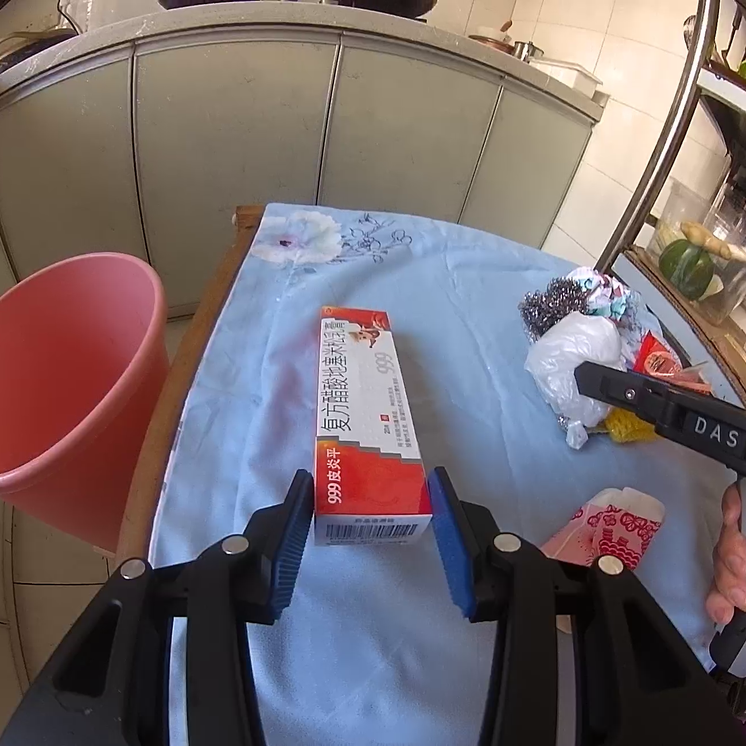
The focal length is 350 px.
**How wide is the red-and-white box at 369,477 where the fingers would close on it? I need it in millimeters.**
I'd say 38 mm.

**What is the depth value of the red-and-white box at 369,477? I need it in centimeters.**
12.2 cm or so.

